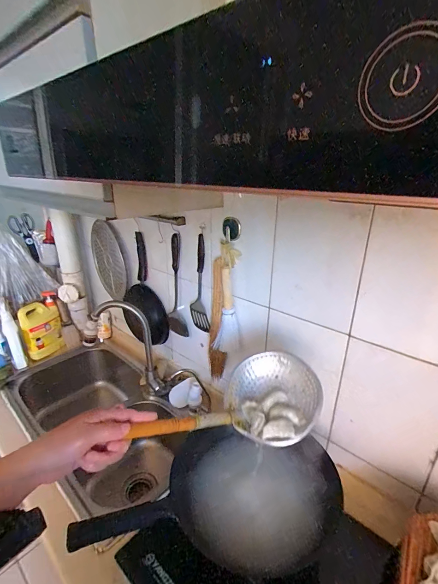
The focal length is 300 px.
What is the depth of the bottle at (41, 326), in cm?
118.5
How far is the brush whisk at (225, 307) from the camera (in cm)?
84.0
